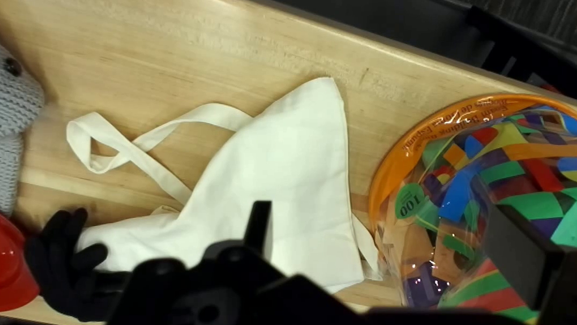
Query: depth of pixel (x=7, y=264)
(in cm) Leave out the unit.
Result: 55.6
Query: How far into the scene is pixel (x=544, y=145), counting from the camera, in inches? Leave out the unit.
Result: 13.0
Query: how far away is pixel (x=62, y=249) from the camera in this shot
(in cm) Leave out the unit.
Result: 47.9
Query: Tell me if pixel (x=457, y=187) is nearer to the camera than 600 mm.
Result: Yes
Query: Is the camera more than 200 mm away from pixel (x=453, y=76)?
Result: Yes
